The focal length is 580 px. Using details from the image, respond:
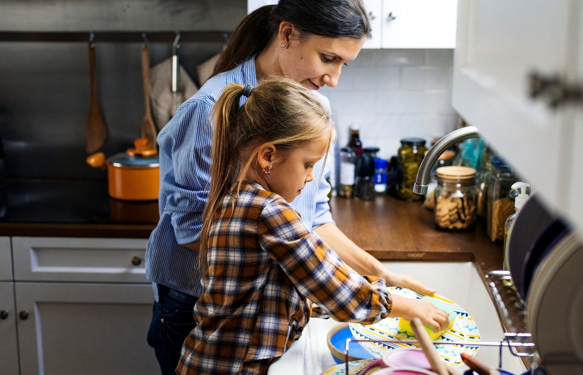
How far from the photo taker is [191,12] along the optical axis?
100 inches

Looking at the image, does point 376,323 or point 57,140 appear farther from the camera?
point 57,140

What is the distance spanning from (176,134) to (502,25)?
2.94ft

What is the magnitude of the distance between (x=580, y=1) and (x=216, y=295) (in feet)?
2.73

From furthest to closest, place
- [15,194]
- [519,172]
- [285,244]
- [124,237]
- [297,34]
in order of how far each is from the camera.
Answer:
[15,194]
[124,237]
[297,34]
[285,244]
[519,172]

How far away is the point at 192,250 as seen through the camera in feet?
4.50

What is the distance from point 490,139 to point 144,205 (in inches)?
73.7

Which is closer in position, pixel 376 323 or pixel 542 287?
pixel 542 287

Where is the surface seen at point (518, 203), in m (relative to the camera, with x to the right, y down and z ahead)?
(0.54, 0.04, 1.38)

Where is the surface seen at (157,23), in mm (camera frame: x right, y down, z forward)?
(-594, -727, 2566)

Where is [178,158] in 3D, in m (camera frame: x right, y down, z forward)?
(-0.26, -0.07, 1.31)

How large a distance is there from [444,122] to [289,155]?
5.14 feet

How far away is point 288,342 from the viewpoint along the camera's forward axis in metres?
1.04

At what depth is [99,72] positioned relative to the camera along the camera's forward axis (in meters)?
2.62

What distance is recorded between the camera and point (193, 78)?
102 inches

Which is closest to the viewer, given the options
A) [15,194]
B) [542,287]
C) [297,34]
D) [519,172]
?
[519,172]

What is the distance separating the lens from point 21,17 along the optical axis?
260 cm

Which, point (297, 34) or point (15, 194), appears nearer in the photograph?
point (297, 34)

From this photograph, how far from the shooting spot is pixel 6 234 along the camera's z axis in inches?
80.2

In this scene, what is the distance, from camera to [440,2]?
6.58ft

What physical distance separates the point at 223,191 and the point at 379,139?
59.8 inches

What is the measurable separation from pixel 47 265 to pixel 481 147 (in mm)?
1634

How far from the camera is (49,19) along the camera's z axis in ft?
8.50
